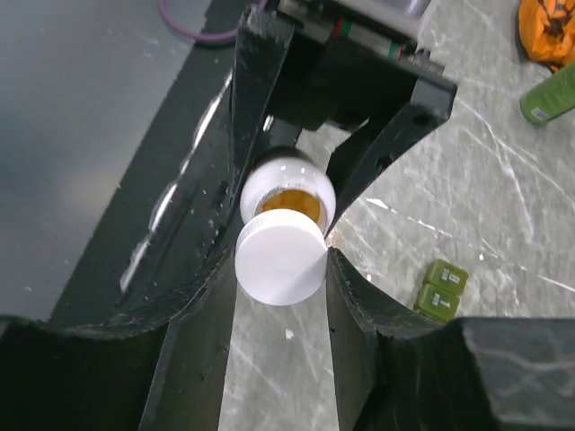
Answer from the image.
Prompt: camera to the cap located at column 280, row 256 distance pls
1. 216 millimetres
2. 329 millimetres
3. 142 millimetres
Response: 3. 142 millimetres

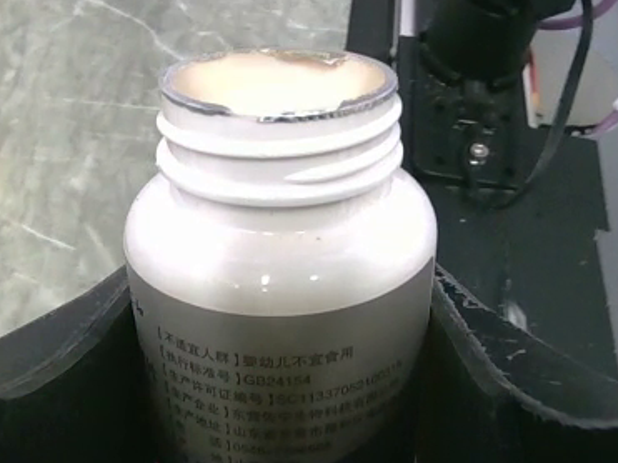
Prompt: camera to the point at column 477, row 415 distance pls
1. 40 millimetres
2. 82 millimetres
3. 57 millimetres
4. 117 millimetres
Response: 2. 82 millimetres

